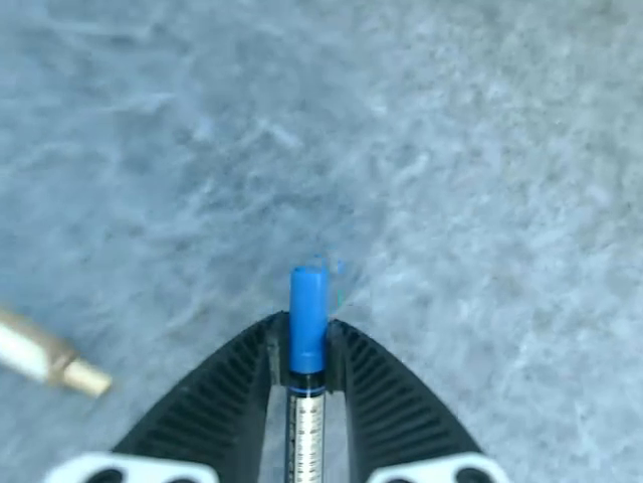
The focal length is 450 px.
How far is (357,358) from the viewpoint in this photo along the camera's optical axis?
10.9 cm

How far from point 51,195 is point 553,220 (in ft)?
0.457

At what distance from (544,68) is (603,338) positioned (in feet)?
0.259

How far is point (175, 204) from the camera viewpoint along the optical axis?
0.125 m

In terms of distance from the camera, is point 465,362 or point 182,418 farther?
point 465,362

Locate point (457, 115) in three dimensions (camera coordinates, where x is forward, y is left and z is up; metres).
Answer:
(0.121, -0.033, 0.034)

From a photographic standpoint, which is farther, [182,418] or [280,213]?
[280,213]

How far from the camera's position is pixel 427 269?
0.128 meters

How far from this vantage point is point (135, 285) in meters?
0.130

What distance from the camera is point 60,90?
0.120m

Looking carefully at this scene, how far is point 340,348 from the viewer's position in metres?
0.112

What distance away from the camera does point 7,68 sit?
120 millimetres

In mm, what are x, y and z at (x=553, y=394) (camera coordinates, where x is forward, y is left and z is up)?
(137, -66, -46)

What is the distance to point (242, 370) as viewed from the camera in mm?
103

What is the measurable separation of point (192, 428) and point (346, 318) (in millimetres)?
57

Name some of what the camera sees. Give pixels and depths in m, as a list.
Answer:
- blue-capped pen (308, 296): 0.118 m

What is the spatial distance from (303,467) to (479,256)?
0.074 meters

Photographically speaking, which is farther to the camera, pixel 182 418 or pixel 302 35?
pixel 302 35
